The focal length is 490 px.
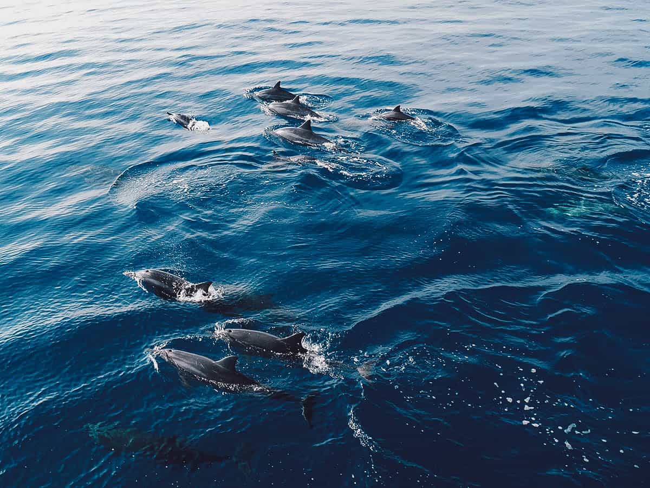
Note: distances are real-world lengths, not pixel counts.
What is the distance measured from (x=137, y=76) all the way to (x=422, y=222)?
116 feet

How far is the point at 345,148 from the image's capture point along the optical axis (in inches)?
989

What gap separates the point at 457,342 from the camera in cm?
1353

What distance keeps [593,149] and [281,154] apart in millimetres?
15421

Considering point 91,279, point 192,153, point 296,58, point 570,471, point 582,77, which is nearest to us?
point 570,471

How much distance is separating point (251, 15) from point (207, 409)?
7182 cm

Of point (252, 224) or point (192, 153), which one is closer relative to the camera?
point (252, 224)

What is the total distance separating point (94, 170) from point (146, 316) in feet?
45.4

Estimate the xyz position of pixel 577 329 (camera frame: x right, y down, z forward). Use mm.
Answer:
(7184, 2441, 13812)

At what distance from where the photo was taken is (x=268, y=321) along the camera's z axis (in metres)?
14.6

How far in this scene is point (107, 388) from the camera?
1284 cm

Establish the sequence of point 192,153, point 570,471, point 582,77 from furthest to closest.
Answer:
point 582,77
point 192,153
point 570,471

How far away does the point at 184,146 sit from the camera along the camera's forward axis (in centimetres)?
2698

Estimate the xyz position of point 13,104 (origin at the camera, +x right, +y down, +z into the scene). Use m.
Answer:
(-24.96, -11.14, 38.97)

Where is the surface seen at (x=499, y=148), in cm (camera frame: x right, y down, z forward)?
(898, -490, 2506)

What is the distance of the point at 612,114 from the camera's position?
28.9 metres

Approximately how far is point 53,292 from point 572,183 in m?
20.9

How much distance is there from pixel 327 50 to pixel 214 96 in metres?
18.3

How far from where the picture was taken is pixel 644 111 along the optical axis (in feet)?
95.0

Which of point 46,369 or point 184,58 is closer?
point 46,369

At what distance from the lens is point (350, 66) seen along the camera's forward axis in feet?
140

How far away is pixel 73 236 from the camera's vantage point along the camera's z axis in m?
20.0

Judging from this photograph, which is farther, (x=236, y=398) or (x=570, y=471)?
(x=236, y=398)
